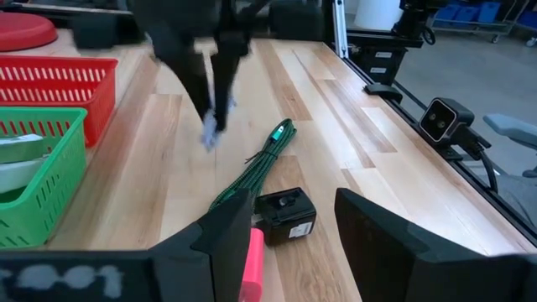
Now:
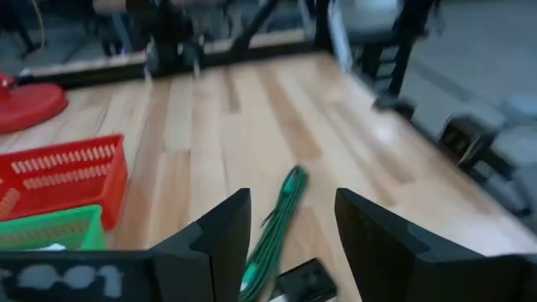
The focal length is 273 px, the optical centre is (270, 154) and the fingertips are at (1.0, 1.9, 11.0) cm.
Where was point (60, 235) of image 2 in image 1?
[38, 132]
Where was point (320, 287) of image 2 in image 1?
[299, 209]
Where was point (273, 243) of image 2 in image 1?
[256, 175]
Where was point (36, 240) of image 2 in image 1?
[11, 133]
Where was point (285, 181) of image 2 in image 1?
[274, 131]
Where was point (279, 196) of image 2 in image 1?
[266, 142]
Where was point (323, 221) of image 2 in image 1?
[306, 170]
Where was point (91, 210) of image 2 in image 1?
[75, 111]
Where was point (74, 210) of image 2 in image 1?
[58, 109]
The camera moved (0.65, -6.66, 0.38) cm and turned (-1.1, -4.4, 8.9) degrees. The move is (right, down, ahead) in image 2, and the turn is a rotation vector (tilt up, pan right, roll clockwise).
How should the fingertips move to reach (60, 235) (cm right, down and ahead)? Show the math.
Match in image 1: (38, 132)
Lens distortion: small
With the camera's turn undone = (38, 132) rotated by (1.1, 4.4, -8.9) degrees = (71, 161)
Parallax in y = 161 − 235 = -74 px
Pixels from centre = 161 − 154 = 7 px
Depth = (focal length × move down − pixels from centre × move ahead) / parallax = (273 × (-6.66) − 7 × 0.38) / (-74) = (-1818.18 − 2.66) / (-74) = -1820.84 / (-74) = 24.6 cm
Right of the camera ≈ -19.2 cm
Down from the camera ≈ 7.4 cm
From the fingertips = (right, down, depth) − fingertips = (-19.2, 7.4, 24.6) − (1.0, 1.9, 11.0) = (-20.2, 5.5, 13.6) cm
Would closing now pinch that exact spot? no
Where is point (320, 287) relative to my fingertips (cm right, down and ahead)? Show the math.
Match in image 1: (299, 209)
Lens distortion: small
With the camera's turn undone = (299, 209) rotated by (1.1, 4.4, -8.9) degrees = (328, 197)
Parallax in y = 197 − 287 = -90 px
Pixels from centre = 197 − 154 = 43 px
Depth = (focal length × move down − pixels from centre × move ahead) / parallax = (273 × (-6.66) − 43 × 0.38) / (-90) = (-1818.18 − 16.34) / (-90) = -1834.52 / (-90) = 20.4 cm
Right of the camera = (x − centre x) × depth / focal length = (320 − 270) × 20.4 / 273 = 3.7 cm
Down from the camera = (y − centre y) × depth / focal length = (287 − 154) × 20.4 / 273 = 9.9 cm
From the fingertips = (right, down, depth) − fingertips = (3.7, 9.9, 20.4) − (1.0, 1.9, 11.0) = (2.7, 8.0, 9.4) cm
Would closing now pinch that exact spot? no
